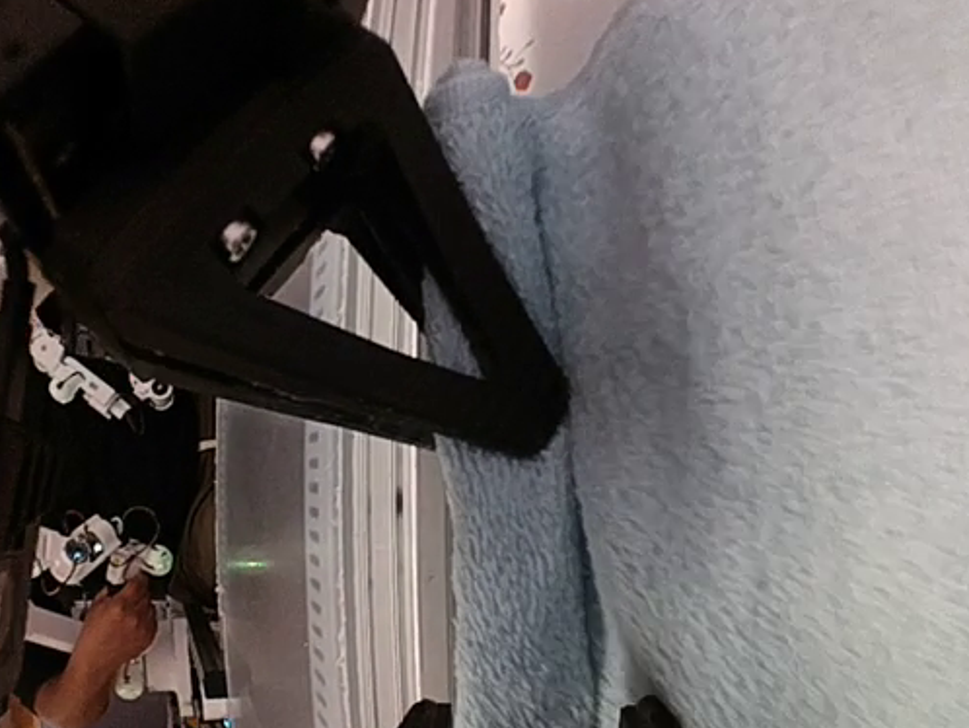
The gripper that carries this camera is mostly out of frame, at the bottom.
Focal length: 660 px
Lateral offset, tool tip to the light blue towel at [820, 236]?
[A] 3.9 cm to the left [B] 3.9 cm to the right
B
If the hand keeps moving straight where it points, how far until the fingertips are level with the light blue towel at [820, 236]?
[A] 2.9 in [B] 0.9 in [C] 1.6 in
B
